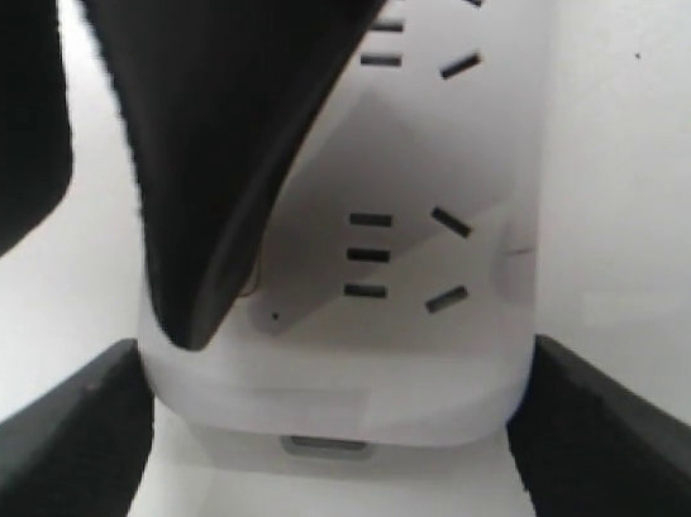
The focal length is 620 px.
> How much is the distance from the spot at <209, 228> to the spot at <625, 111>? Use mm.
They're about 113 mm apart.
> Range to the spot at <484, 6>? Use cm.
I'd say 11.4 cm.
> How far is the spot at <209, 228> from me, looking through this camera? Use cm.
Looks like 6.3 cm.
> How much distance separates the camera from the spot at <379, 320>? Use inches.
The depth is 4.3 in.
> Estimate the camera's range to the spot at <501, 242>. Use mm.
The spot at <501, 242> sits about 110 mm away.
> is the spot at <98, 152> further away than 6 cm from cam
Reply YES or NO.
YES
